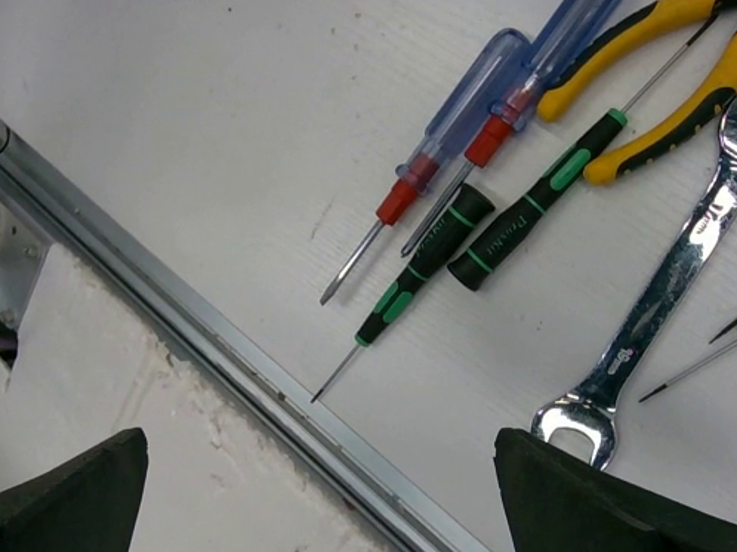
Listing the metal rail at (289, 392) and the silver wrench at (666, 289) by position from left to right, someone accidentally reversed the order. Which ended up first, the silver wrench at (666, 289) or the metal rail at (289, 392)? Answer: the silver wrench
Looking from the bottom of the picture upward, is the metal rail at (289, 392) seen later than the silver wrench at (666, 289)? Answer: no
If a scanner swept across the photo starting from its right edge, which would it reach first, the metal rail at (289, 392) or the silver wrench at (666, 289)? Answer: the silver wrench
